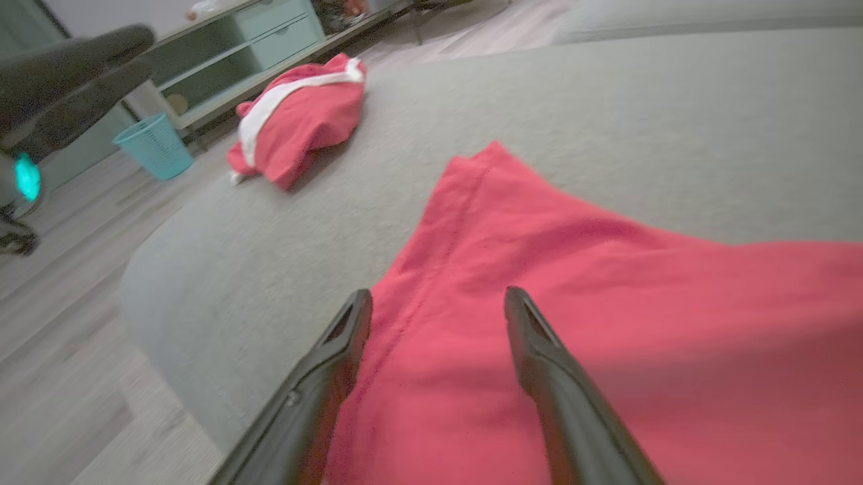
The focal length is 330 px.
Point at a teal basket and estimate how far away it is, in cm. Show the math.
Pixel: (155, 145)
Edge pixels: (139, 164), (176, 130)
Size in the image = sqrt((176 - 139)**2 + (164 - 130)**2) = 50 px
Actual size ~ 22.4 cm
Depth = focal length * actual size / size in the image = 330 * 22.4 / 50 = 147.8 cm
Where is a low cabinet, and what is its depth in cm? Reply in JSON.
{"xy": [236, 46], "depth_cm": 168.5}
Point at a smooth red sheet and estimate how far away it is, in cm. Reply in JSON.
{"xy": [606, 269], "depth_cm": 11.6}
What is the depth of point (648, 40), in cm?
27.9
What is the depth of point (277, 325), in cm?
20.2
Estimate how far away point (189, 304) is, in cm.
25.4
